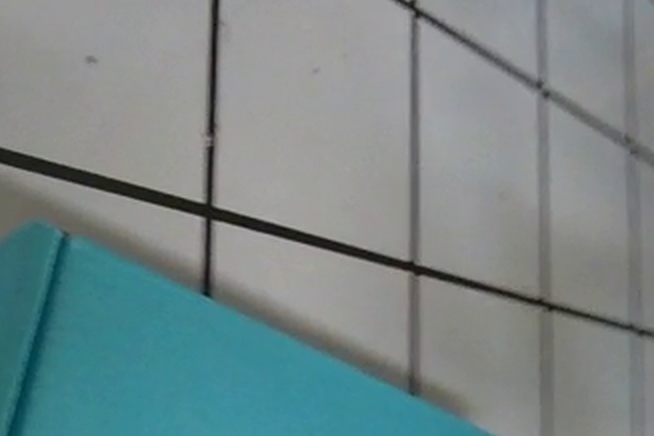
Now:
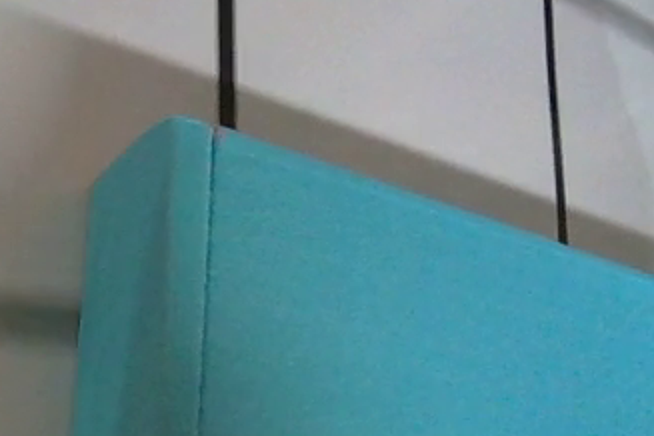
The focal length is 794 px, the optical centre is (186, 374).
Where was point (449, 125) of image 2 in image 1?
out of view
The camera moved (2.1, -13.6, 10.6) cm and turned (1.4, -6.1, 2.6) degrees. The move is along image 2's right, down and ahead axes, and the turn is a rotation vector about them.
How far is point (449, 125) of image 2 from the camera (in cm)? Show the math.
In image 1: out of view, so can't triangulate
Depth by eye ≈ 16.9 cm
